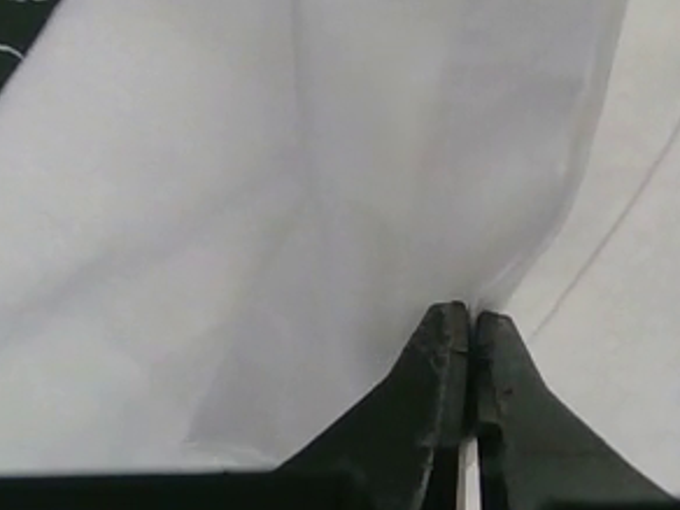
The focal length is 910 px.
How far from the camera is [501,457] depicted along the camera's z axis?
0.286 ft

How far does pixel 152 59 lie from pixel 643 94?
12.3 centimetres

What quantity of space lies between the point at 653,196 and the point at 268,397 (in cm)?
10.9

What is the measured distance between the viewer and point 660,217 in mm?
215

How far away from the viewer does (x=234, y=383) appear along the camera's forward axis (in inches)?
9.60

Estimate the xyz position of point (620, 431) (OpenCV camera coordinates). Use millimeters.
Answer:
(71, 45, 225)

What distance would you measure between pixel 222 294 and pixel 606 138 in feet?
0.35

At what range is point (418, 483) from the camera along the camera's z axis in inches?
3.16

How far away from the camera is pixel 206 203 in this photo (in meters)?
0.24

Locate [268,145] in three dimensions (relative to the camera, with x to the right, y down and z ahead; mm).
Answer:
(-17, -28, 235)

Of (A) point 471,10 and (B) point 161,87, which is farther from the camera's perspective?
(B) point 161,87

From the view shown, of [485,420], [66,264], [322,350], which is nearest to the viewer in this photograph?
[485,420]

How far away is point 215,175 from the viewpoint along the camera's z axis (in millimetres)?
239

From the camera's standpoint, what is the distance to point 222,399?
0.25 metres

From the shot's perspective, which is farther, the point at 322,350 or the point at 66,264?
the point at 66,264

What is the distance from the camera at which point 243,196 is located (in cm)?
23.8

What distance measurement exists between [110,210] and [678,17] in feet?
0.49

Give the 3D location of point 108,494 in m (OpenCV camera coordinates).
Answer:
(-0.009, 0.009, 0.037)

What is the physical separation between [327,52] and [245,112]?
33 millimetres

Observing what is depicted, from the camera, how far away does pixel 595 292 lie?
0.22 m

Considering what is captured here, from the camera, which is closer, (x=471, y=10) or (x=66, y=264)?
(x=471, y=10)

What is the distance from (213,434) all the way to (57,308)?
5.2 cm

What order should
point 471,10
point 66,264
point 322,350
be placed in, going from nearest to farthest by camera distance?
point 471,10 → point 322,350 → point 66,264
